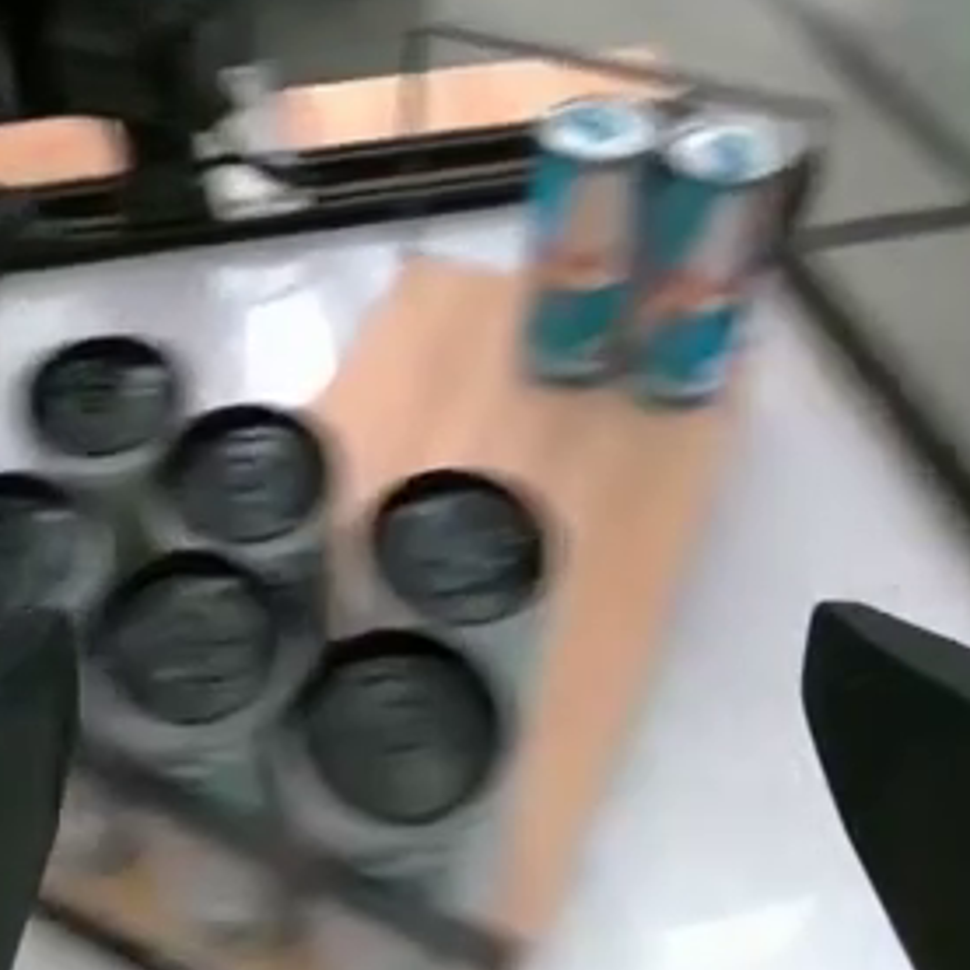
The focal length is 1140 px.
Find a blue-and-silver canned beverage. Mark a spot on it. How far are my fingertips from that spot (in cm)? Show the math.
Where the fingertips would meet: at (450, 671), depth ≈ 10.9 cm
Blue-and-silver canned beverage: at (600, 131), depth ≈ 50.4 cm
Ahead = object depth - fingertip depth = 50.4 - 10.9 = 39.5 cm
Right of the fingertips ≈ 10.5 cm
Down from the fingertips ≈ -17.3 cm
Total distance = √(ahead² + right² + down²) = √(39.5² + 10.5² + (-17.3)²) = 44.4 cm
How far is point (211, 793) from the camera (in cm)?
28.3
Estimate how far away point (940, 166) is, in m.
2.331
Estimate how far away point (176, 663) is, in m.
0.288
